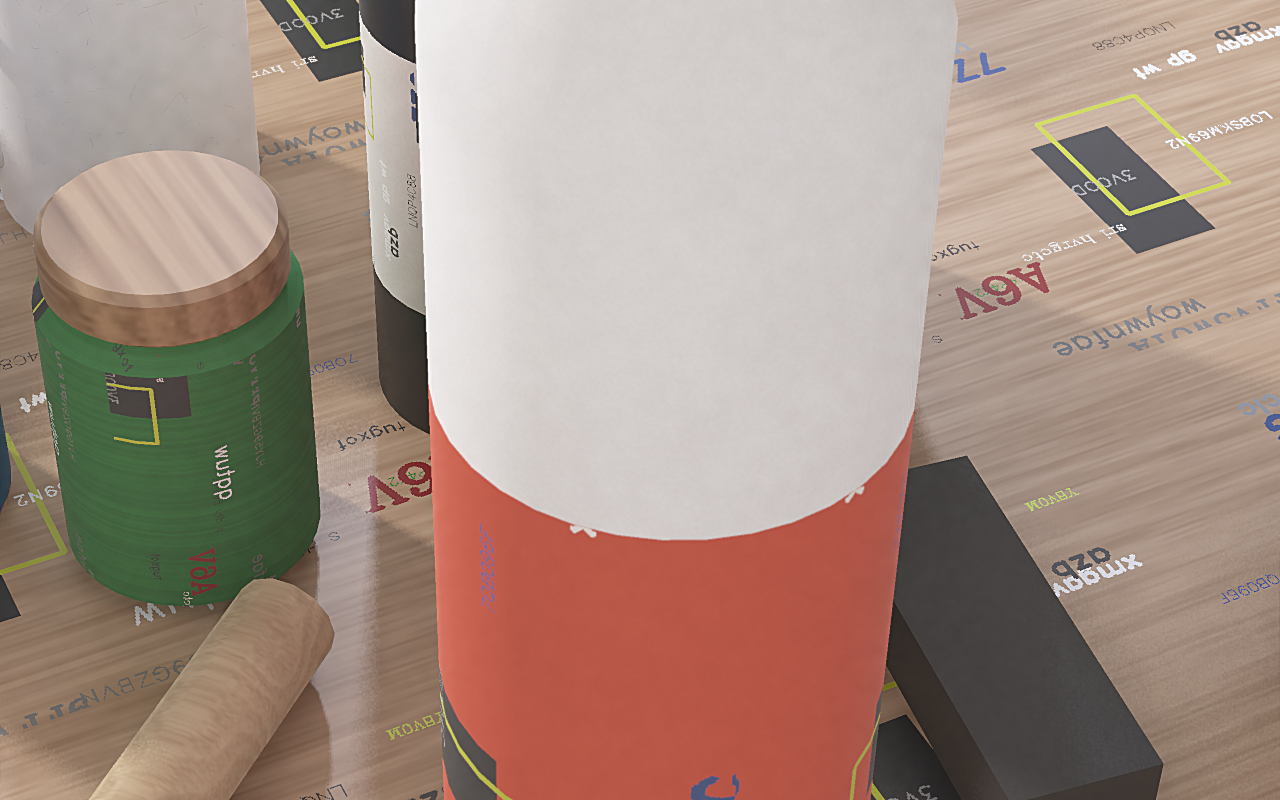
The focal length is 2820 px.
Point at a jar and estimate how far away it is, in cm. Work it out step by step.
Pixel: (177, 376)
Edges: (145, 152), (216, 602)
Size in the image = √((216 - 145)² + (602 - 152)²) = 456 px
True size ≈ 10.8 cm
Depth = focal length × true size / size in the image = 2820 × 10.8 / 456 = 66.8 cm
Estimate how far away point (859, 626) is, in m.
0.514
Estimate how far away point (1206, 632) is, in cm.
67.7
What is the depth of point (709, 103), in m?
0.422
